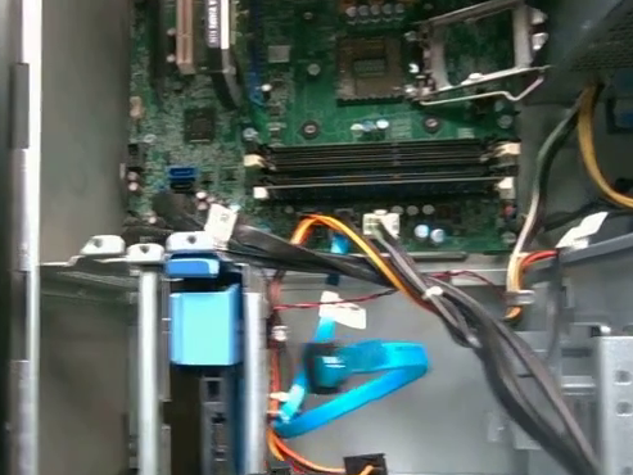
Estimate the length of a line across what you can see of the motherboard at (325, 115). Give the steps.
True size ≈ 24.1 cm
Edge pixels: (131, 106), (515, 124)
Size in pixels = √((515 - 131)² + (124 - 106)²) = 384 px
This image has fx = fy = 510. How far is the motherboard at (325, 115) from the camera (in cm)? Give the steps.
Depth = focal length × true size / size in pixels = 510 × 24.1 / 384 = 32.0 cm
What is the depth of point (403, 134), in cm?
31.6
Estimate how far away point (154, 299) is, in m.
0.190
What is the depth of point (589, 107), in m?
0.286
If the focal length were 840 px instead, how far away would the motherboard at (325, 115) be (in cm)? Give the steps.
Depth = focal length × true size / size in pixels = 840 × 24.1 / 384 = 52.7 cm
